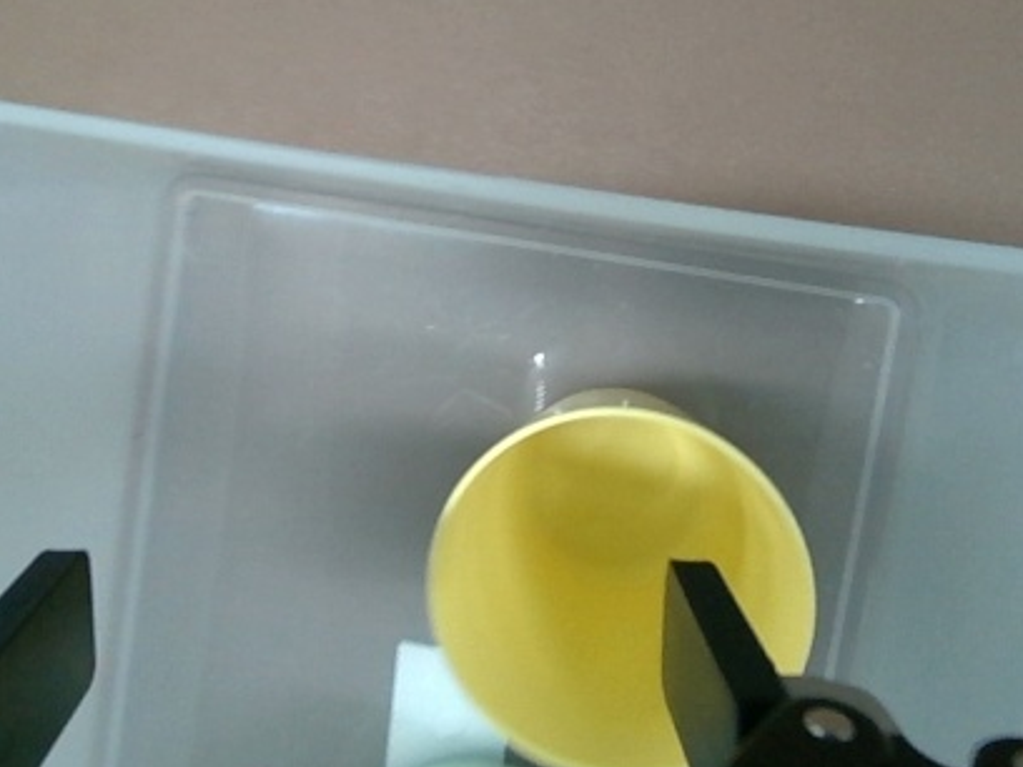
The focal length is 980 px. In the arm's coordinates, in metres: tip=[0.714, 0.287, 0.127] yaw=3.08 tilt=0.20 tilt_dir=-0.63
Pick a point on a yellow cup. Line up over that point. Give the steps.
Yellow cup: pixel (560, 535)
Going straight down, the gripper lands at: (423, 550)
Error right in the picture ≈ 0.023 m
Error up in the picture ≈ -0.018 m
Picture right, in the arm's axes = (cos(yaw), sin(yaw)) = (cos(3.08), sin(3.08)) = (-0.998, 0.062)
Picture up, in the arm's axes = (-sin(yaw), cos(yaw)) = (-0.062, -0.998)
Move = error right × picture right + error up × picture up = 0.023 × (-0.998, 0.062) + (-0.018) × (-0.062, -0.998) = (-0.022, 0.019) m
New position = tip + move = (0.714, 0.287) + (-0.022, 0.019) = (0.692, 0.306) m
Length of the move = √((-0.022)² + 0.019²) = 0.029 m
Lined up already (within 0.02 m)? 0.029 ≥ 0.02, so no
